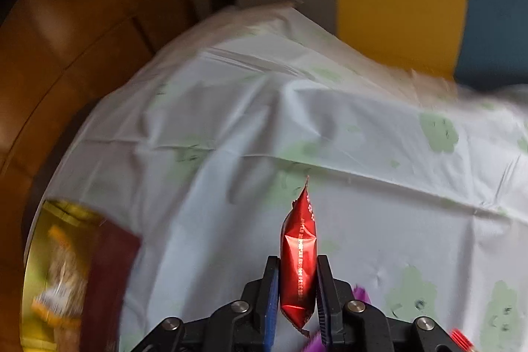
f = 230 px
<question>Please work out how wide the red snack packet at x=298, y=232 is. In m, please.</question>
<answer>Close to 0.016 metres.</answer>
